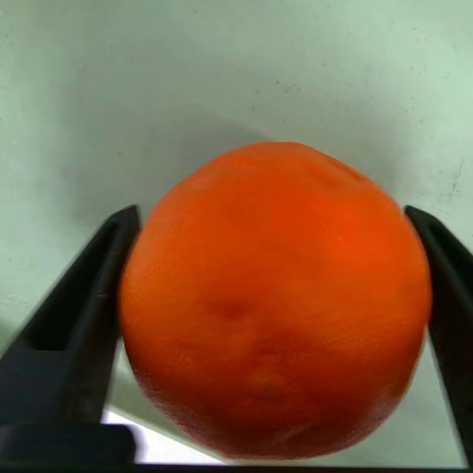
Would you mind estimating how wide the orange near <273, 303> is?
1) 5.9 cm
2) 3.0 cm
3) 22.3 cm
4) 11.5 cm
1
Which one's further back, the tray near <89, 96> or the orange near <273, 303>?
1) the tray
2) the orange
1
